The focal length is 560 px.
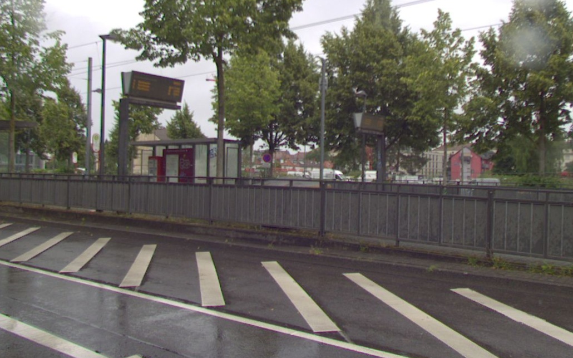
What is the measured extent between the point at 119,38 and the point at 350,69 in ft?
78.0

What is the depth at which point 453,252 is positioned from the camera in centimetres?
798

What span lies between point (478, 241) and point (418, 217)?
37.0 inches

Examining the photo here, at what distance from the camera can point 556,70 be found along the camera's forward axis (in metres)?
27.7

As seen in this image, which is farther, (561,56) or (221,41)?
(561,56)

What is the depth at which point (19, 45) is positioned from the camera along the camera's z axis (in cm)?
1752

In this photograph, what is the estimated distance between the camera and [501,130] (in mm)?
30121

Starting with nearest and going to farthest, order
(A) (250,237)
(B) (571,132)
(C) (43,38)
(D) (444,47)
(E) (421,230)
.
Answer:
1. (E) (421,230)
2. (A) (250,237)
3. (C) (43,38)
4. (D) (444,47)
5. (B) (571,132)

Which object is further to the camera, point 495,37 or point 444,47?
point 495,37

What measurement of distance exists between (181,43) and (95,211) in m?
4.94

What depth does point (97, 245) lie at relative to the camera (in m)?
11.3

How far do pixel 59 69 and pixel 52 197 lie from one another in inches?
189

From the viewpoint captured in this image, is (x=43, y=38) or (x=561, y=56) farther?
(x=561, y=56)

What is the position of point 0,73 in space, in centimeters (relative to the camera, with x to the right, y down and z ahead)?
(-863, -309, 1663)

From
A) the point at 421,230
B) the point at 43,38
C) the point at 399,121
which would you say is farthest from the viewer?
the point at 399,121

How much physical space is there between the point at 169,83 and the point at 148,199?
11.3 ft

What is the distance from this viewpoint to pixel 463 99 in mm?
20707

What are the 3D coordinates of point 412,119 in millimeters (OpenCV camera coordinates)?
(7214, -3328, 31715)

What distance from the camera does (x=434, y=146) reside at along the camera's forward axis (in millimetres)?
34073

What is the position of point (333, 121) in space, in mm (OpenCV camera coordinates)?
(2943, -3556, 34762)

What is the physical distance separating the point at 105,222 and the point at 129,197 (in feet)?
3.42

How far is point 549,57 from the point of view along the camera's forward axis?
28.5 metres

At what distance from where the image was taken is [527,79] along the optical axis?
27689 mm
